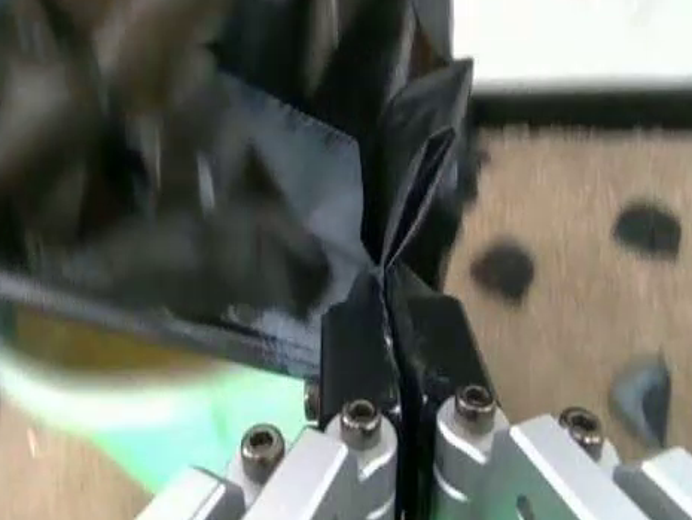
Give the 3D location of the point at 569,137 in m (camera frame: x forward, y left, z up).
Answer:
(0.595, -0.269, 0.110)

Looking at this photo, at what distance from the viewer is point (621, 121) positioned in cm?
59.1

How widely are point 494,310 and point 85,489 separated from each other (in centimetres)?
43.0

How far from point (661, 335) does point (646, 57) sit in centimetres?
25.7

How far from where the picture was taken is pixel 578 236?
20.54 inches

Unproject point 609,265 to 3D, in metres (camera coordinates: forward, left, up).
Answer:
(0.495, -0.266, -0.005)

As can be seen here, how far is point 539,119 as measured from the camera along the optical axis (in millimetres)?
617

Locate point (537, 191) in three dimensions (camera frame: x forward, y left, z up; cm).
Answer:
(56.1, -21.9, 5.8)

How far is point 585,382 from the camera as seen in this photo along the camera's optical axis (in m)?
0.436

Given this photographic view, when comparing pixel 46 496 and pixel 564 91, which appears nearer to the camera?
pixel 46 496

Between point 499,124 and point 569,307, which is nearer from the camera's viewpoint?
point 569,307

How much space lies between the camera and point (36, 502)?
1.529ft

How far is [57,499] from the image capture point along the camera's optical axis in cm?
46.3

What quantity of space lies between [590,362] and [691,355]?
8.3 centimetres

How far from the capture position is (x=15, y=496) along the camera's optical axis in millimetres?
474

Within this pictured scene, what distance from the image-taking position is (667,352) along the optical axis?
43.5cm

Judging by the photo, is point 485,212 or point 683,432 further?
point 485,212

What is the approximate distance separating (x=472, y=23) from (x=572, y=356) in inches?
12.40

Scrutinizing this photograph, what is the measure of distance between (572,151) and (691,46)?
14.0cm

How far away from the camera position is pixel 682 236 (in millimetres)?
494

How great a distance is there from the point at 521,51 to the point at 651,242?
0.726 ft
